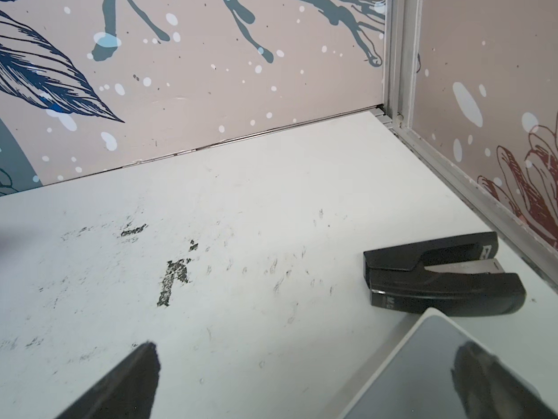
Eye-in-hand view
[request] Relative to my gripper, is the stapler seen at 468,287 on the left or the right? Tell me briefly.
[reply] From what I can see, right.
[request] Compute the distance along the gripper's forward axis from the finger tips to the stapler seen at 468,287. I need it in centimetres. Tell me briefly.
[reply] Looks like 8.9 centimeters.
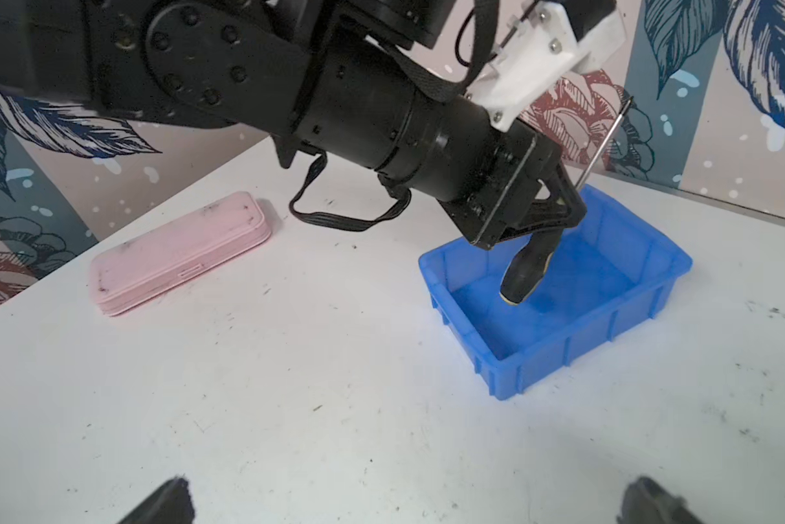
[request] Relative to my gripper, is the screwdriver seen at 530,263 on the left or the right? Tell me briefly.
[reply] From what I can see, right.
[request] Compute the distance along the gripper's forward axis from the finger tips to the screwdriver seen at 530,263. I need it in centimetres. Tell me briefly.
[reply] Looks like 22.0 centimeters.
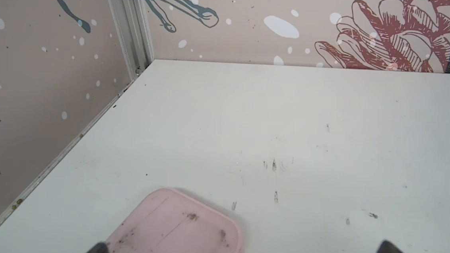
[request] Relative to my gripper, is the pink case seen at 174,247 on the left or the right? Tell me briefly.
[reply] From what I can see, left.
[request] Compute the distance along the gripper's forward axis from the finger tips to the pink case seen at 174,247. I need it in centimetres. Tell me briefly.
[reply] Looks like 5.8 centimeters.
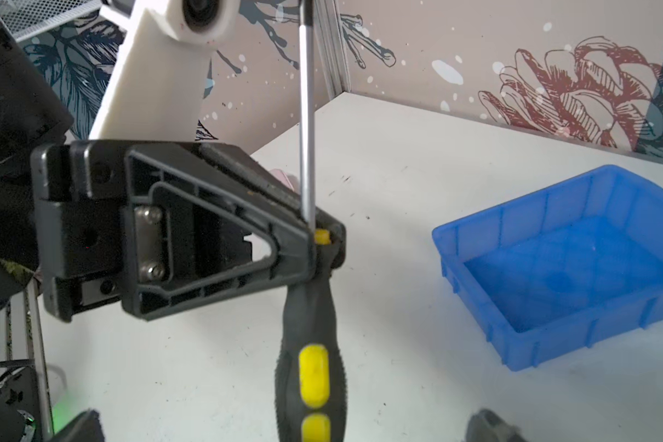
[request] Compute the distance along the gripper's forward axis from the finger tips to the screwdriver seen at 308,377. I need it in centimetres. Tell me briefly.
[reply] Looks like 2.3 centimeters.
